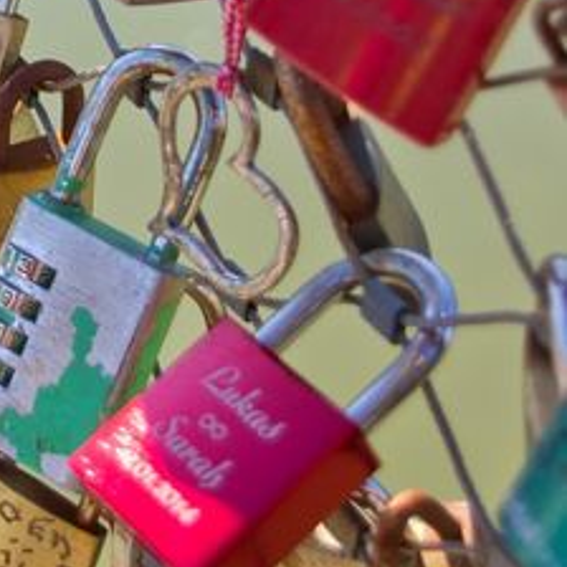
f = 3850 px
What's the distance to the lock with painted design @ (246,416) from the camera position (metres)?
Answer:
The estimated depth of the lock with painted design @ (246,416) from the camera is 0.702 metres.
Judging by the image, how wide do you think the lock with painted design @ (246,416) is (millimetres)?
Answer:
To grasp the lock with painted design @ (246,416), the gripper must open about 58 millimetres.
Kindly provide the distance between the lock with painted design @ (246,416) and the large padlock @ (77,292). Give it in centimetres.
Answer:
Straight-line distance, the lock with painted design @ (246,416) to the large padlock @ (77,292): 6.9 centimetres.
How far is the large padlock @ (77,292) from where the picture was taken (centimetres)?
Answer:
The large padlock @ (77,292) sits 76.2 centimetres from the camera.
